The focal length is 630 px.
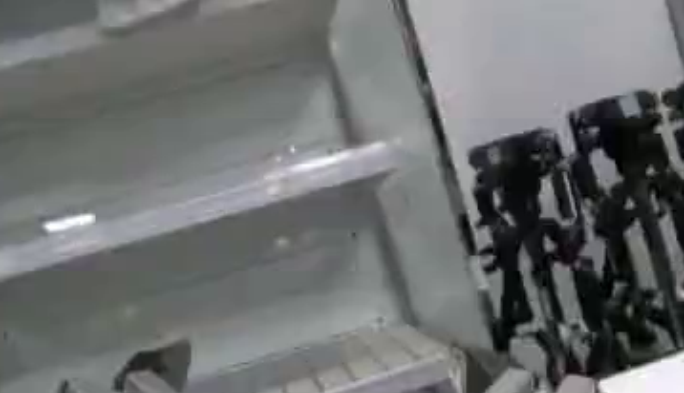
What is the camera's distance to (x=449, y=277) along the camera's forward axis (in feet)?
3.504

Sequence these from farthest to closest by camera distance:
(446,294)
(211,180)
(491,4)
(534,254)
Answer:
(491,4)
(211,180)
(534,254)
(446,294)

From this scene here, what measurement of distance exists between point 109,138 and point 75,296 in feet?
1.171

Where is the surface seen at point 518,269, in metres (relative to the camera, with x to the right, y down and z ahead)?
(0.352, 0.149, 1.312)

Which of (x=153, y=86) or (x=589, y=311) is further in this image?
(x=153, y=86)

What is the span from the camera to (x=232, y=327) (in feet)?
4.465

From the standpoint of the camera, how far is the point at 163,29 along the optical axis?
1083 mm

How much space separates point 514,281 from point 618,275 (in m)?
0.196

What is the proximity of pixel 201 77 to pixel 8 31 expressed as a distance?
45.5cm

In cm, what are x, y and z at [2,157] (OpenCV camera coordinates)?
(-74.4, -8.6, 131.6)

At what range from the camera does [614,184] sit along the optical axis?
1.387m

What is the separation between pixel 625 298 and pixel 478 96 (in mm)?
685

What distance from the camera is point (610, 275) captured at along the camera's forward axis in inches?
51.05

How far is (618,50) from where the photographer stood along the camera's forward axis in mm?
1851

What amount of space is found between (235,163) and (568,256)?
2.369 feet

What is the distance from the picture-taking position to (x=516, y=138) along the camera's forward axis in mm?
1215

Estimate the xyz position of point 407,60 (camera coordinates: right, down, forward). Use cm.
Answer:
(9.9, -21.1, 99.1)

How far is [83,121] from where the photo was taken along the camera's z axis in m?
1.364

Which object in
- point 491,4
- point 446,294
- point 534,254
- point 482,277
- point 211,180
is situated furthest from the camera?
point 491,4

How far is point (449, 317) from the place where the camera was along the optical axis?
111.2cm

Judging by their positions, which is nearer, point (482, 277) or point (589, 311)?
point (482, 277)

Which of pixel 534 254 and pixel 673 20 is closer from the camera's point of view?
pixel 534 254

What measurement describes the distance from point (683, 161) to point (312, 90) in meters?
0.899
